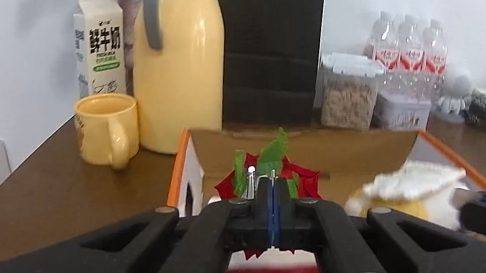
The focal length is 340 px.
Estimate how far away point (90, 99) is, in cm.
45.9
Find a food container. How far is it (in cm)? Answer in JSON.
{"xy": [350, 90], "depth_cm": 60.6}
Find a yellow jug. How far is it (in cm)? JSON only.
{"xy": [181, 72], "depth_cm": 44.9}
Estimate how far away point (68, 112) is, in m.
0.72
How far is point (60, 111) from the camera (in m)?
0.71
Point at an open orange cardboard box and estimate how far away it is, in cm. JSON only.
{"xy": [181, 162], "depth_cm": 32.8}
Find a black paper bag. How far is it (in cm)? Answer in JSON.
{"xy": [271, 36], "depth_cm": 58.9}
